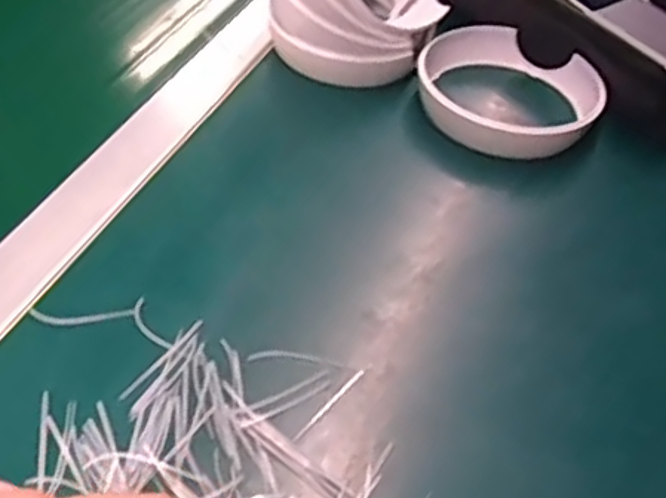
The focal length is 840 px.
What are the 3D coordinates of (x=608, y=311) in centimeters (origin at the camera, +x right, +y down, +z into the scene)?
(14.3, 3.2, 45.4)

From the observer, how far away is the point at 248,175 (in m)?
0.495

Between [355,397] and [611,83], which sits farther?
[611,83]

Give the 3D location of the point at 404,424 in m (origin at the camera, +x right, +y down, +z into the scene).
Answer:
(0.031, 0.078, 0.387)

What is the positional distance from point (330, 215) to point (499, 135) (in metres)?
0.120

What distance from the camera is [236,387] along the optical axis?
0.385 meters

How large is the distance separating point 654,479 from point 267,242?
213 millimetres

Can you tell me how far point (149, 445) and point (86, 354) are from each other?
6.0 cm

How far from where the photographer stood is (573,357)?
430 millimetres

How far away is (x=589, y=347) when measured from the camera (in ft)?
1.431

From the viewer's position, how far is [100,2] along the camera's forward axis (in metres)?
1.839

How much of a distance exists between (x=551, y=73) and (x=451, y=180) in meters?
0.132

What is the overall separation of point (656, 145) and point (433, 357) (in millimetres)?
235

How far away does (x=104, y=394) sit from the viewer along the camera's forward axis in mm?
376

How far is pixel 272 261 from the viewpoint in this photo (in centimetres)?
44.0

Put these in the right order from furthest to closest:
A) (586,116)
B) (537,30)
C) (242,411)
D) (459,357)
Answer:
(537,30) > (586,116) > (459,357) > (242,411)

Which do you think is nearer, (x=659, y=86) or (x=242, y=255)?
(x=242, y=255)

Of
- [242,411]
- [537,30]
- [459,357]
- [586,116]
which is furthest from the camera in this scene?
[537,30]

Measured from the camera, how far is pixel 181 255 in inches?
17.25

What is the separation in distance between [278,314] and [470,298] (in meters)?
0.102

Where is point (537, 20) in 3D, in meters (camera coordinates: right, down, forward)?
(0.144, -0.162, 0.594)

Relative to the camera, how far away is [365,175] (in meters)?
0.513

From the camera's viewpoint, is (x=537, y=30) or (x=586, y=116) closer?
(x=586, y=116)
